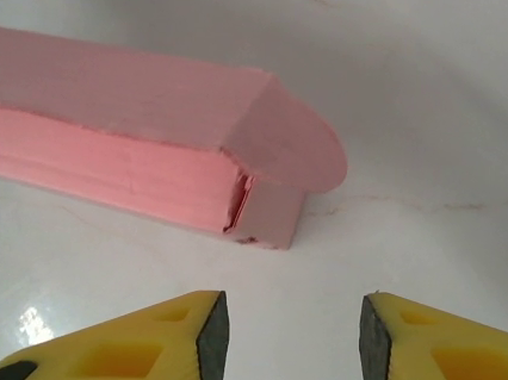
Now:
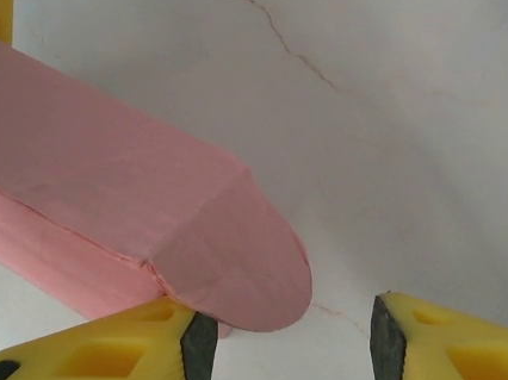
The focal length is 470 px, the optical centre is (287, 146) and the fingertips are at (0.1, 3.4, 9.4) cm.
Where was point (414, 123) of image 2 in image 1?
[409, 18]
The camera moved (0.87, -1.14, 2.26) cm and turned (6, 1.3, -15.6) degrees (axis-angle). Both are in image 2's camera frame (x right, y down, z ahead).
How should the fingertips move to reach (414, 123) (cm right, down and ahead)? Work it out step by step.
Same point in image 1: (409, 18)
Lens distortion: small
With the camera's turn undone = (409, 18) rotated by (-6, -1.3, 15.6) degrees = (418, 104)
Shift in y = 104 - 123 = -19 px
Pixels from centre = 104 - 146 = -42 px
Depth = (focal length × move down - pixels from centre × move ahead) / shift = (470 × (-1.14) - (-42) × 2.26) / (-19) = (-535.8 - (-94.92)) / (-19) = -440.88 / (-19) = 23.2 cm
Right of the camera = (x - centre x) × depth / focal length = (414 - 287) × 23.2 / 470 = 6.3 cm
Down from the camera = (y - centre y) × depth / focal length = (123 - 146) × 23.2 / 470 = -1.1 cm
From the fingertips = (right, down, depth) - fingertips = (6.3, -1.1, 23.2) - (0.1, 3.4, 9.4) = (6.2, -4.5, 13.8) cm
Between the fingers? no
